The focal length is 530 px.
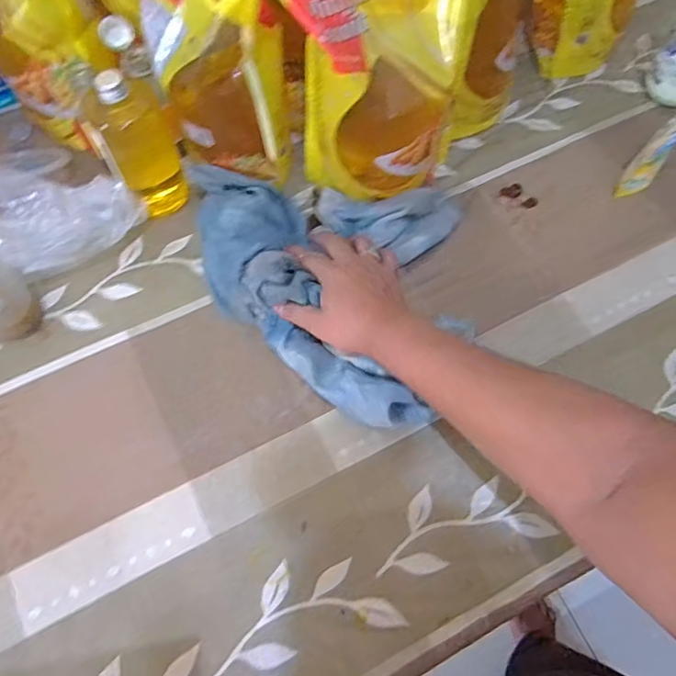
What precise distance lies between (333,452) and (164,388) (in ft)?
0.580

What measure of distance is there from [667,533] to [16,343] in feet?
1.885

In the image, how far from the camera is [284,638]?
431 mm

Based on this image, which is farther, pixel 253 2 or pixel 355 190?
pixel 355 190

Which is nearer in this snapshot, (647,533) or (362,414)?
(647,533)

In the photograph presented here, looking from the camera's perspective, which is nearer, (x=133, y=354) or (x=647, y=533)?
(x=647, y=533)

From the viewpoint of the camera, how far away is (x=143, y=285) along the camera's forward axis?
22.51 inches

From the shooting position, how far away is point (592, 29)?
2.110 feet

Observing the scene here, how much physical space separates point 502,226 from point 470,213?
40mm

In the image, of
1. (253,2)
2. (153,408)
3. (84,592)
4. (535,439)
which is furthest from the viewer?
(153,408)

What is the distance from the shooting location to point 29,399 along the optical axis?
519mm

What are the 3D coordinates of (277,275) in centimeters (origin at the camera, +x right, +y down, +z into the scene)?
(-5.6, -5.8, 49.5)

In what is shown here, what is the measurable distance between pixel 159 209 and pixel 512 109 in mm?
447

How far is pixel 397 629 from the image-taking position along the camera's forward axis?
43.0 centimetres

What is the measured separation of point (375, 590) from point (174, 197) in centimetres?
47.7

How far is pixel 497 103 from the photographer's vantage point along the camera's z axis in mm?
637

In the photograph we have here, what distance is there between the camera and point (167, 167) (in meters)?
0.585

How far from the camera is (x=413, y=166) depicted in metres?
0.545

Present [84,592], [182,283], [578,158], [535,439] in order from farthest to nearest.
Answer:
1. [578,158]
2. [182,283]
3. [84,592]
4. [535,439]

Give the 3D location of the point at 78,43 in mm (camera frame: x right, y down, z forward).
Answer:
(-268, -305, 552)

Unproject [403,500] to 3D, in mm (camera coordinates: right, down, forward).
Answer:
(59, 145, 478)

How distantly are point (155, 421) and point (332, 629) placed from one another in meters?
0.244

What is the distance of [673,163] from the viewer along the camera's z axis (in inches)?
27.65
